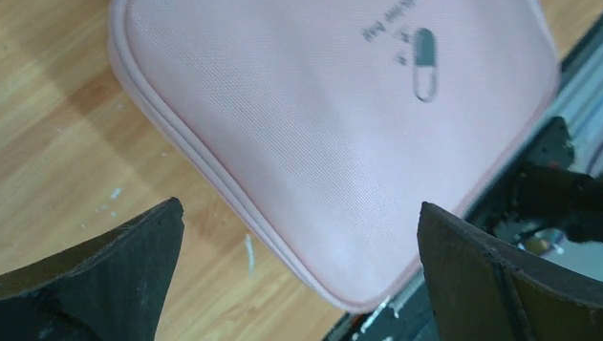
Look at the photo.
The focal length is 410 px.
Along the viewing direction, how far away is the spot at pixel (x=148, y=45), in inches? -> 6.5 inches
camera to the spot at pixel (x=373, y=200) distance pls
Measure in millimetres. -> 233 millimetres
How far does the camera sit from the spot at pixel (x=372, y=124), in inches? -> 8.7 inches
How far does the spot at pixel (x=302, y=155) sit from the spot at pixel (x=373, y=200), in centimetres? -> 5.4 centimetres
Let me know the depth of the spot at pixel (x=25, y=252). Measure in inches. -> 9.5 inches
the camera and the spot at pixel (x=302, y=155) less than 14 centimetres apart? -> nope
